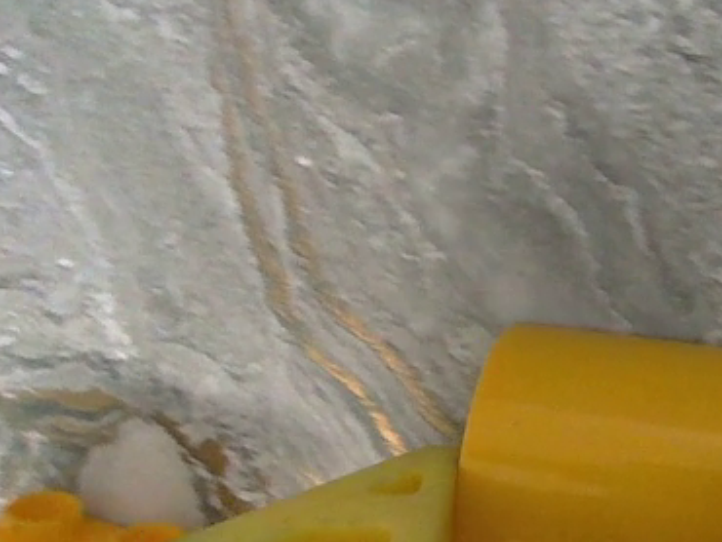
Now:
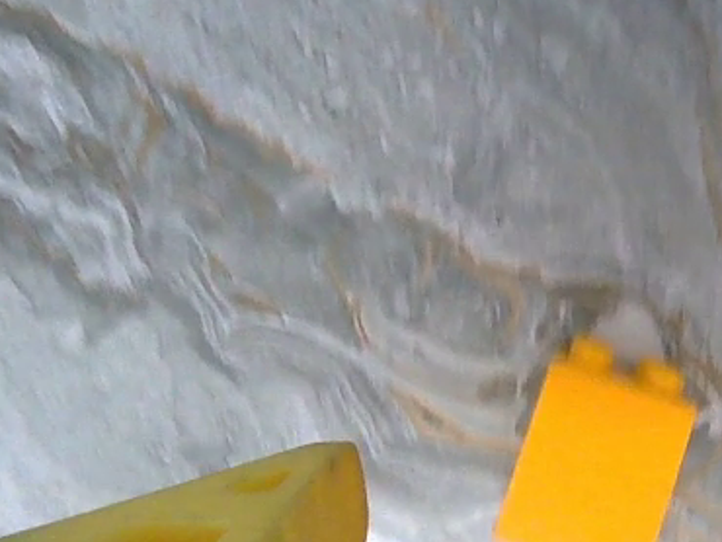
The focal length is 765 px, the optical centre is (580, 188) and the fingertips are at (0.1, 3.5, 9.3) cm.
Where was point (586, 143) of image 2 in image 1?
[39, 148]
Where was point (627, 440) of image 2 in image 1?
out of view
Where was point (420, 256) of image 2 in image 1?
out of view
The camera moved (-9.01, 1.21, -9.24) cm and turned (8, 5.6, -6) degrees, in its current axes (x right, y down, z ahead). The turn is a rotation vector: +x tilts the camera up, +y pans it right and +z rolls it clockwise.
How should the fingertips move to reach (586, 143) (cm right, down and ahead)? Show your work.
Same point in image 1: (39, 148)
Lens distortion: small
Without the rotation = (39, 148) rotated by (-8, -5.6, 6) degrees = (-78, 191)
Shift in x = -78 - 586 = -664 px
Pixels from centre = -78 - 580 = -658 px
Depth = (focal length * move right - pixels from centre * move ahead) / shift = (765 * (-9.01) - (-658) * (-9.24)) / (-664) = (-6892.65 - 6079.92) / (-664) = -12972.57 / (-664) = 19.5 cm
Right of the camera = (x - centre x) * depth / focal length = (586 - 580) * 19.5 / 765 = 0.2 cm
Down from the camera = (y - centre y) * depth / focal length = (143 - 188) * 19.5 / 765 = -1.1 cm
Offset = (right, down, depth) - fingertips = (0.2, -1.1, 19.5) - (0.1, 3.5, 9.3) = (0.1, -4.6, 10.2) cm
Between the fingers? no
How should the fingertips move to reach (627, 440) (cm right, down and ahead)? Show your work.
Same point in image 1: out of view, so can't triangulate
Depth ≈ 15.4 cm
Right of the camera = (x - centre x) * depth / focal length = (627 - 580) * 15.4 / 765 = 0.9 cm
Down from the camera = (y - centre y) * depth / focal length = (440 - 188) * 15.4 / 765 = 5.1 cm
Offset = (right, down, depth) - fingertips = (0.9, 5.1, 15.4) - (0.1, 3.5, 9.3) = (0.8, 1.6, 6.1) cm
Between the fingers? no
